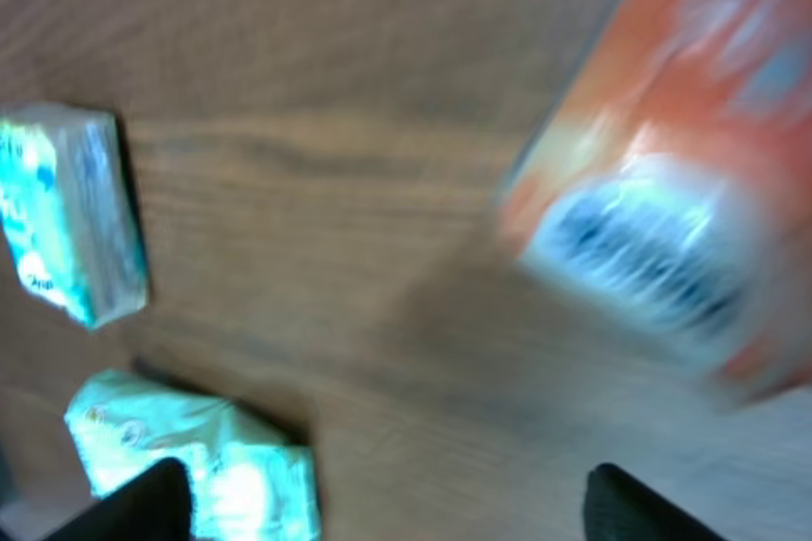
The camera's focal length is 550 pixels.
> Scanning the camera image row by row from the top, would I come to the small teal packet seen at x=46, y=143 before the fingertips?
yes
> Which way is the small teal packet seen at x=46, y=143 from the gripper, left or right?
left
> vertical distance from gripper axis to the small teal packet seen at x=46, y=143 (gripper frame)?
43 millimetres up
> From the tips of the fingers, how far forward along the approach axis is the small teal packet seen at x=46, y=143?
102 millimetres
